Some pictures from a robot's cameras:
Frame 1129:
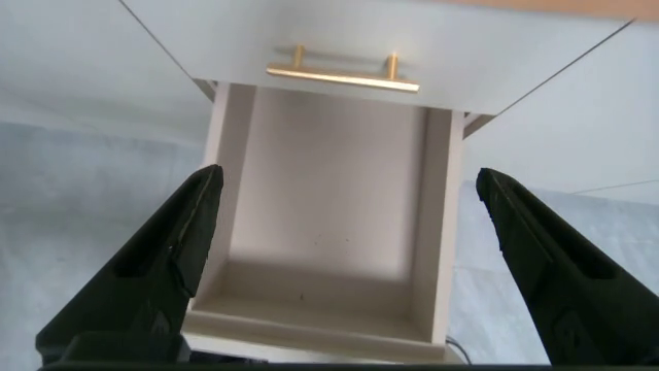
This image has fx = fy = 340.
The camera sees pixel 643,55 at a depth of 27 cm.
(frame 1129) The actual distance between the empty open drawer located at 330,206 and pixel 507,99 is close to 31 cm.
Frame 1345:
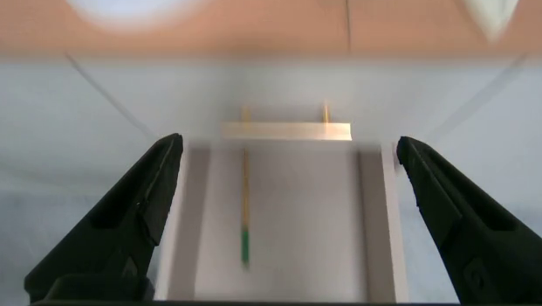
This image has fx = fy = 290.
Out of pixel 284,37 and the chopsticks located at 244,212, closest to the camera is pixel 284,37.
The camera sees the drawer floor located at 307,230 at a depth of 53 cm.
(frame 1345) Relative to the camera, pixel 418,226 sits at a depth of 88 cm.
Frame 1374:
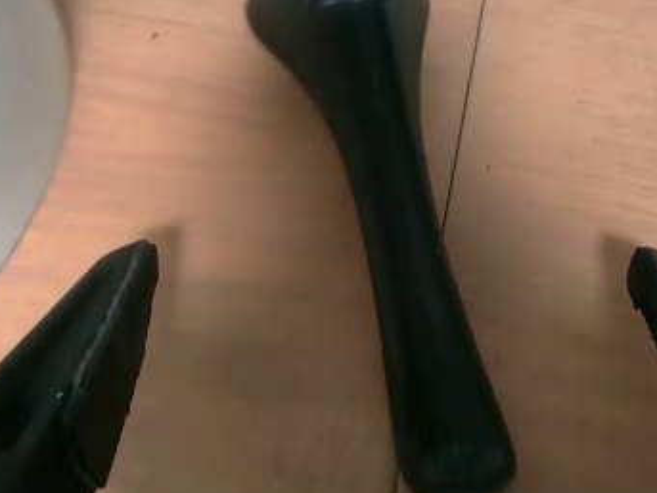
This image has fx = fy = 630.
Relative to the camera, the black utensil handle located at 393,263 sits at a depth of 12 cm.
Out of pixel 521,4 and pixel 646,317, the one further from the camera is pixel 521,4.
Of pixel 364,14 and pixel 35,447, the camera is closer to pixel 35,447.
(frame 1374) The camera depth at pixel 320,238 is 14 cm.
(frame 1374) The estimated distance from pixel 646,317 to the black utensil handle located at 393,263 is 5 cm.
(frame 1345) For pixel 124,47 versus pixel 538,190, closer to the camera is pixel 124,47.
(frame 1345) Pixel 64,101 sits 31 cm from the camera.
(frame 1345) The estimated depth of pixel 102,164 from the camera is 52 cm.
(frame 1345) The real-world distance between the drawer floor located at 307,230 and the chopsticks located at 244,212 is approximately 12 cm.
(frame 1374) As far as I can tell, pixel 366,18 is 14 cm from the camera.
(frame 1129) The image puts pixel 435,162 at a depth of 50 cm.
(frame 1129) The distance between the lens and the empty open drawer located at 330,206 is 57 cm.
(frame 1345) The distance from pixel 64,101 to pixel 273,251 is 40 cm.
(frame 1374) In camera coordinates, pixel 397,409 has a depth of 12 cm.
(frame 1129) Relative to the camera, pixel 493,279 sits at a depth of 93 cm.
